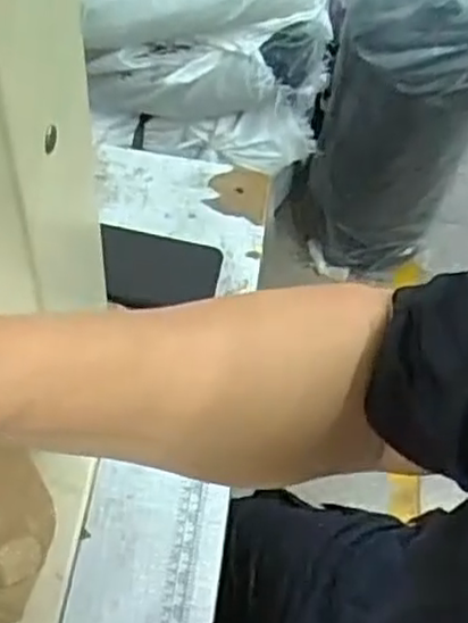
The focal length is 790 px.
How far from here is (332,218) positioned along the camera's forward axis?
1600 mm

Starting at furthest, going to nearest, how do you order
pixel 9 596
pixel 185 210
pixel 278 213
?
1. pixel 278 213
2. pixel 185 210
3. pixel 9 596

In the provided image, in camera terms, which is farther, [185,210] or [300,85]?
[300,85]

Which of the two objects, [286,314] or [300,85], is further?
[300,85]

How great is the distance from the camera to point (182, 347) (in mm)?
315

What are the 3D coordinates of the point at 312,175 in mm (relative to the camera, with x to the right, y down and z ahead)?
(154, -266, 1546)

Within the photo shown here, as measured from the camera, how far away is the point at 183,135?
142.0 centimetres

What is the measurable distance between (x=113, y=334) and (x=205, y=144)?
46.22 inches

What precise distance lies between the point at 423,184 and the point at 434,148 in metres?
0.09

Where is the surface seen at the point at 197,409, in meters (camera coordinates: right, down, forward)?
(-0.015, 0.039, 0.315)

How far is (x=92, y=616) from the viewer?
624mm

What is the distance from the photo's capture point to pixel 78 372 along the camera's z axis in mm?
279

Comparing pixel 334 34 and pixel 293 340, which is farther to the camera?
pixel 334 34

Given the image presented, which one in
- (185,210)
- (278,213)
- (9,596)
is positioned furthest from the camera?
(278,213)

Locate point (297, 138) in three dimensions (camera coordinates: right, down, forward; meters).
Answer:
(0.118, -0.325, 1.480)

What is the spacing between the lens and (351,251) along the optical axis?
165.3cm

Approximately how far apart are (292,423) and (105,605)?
0.36 meters

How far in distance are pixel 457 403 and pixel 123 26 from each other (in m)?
1.07

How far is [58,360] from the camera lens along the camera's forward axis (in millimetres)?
274

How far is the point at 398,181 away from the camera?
1.45 metres

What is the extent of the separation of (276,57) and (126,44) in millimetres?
251

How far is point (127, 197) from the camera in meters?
0.86

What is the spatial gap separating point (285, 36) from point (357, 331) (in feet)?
3.42
